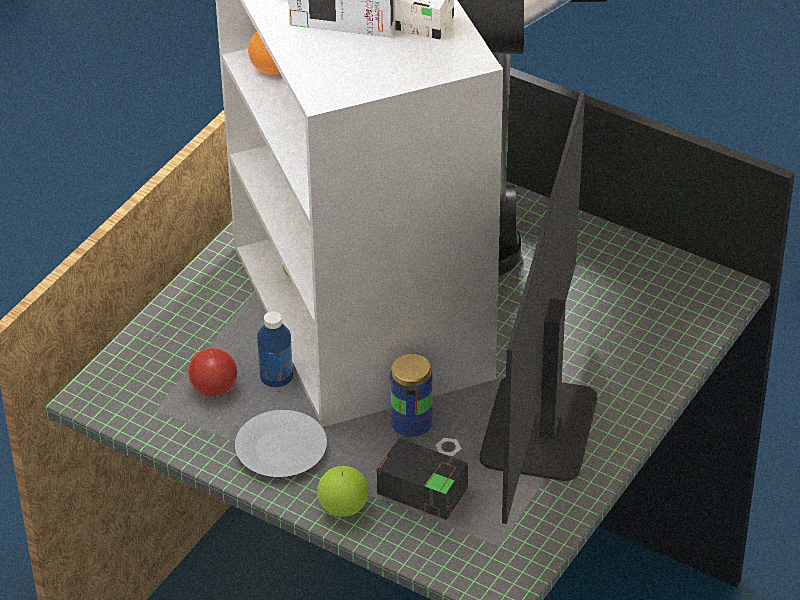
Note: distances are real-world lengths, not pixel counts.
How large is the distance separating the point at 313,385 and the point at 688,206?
2.494 feet

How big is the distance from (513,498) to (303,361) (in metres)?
0.540

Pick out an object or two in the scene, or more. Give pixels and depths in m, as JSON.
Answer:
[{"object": "bottle", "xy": [274, 351], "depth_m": 4.151}, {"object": "box", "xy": [422, 478], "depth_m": 3.970}]

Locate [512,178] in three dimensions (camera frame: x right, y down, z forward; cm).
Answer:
(21.1, -22.8, 458.7)

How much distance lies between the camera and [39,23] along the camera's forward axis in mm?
6363

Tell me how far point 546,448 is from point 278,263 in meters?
0.654

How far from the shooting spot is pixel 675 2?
21.000ft

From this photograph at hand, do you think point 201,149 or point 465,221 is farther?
point 201,149

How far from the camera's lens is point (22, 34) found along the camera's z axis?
6.329 metres

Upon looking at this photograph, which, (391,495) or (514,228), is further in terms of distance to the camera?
(514,228)

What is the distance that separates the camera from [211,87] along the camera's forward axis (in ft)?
20.213

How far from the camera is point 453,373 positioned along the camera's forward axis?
417.0 centimetres

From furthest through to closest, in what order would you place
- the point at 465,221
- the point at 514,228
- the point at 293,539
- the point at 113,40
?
the point at 113,40
the point at 293,539
the point at 514,228
the point at 465,221

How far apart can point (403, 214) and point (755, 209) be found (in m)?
0.747

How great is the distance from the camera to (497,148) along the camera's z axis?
3861 mm

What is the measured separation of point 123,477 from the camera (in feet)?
15.331

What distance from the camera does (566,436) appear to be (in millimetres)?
4105

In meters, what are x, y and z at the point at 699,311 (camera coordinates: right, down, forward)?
(0.532, 0.020, 4.338)
